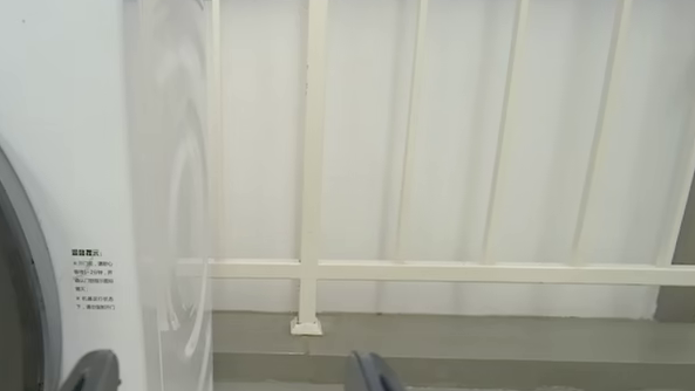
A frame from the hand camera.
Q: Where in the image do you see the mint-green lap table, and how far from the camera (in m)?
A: This photo doesn't show any mint-green lap table.
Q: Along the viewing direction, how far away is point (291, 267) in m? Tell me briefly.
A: The scene depth at point (291, 267) is 1.37 m.
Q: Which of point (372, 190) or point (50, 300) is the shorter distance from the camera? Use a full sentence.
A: In the depth comparison of point (372, 190) and point (50, 300), the closer one is point (50, 300).
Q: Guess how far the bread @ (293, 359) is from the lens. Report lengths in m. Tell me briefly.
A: No bread in view, so I can't say.
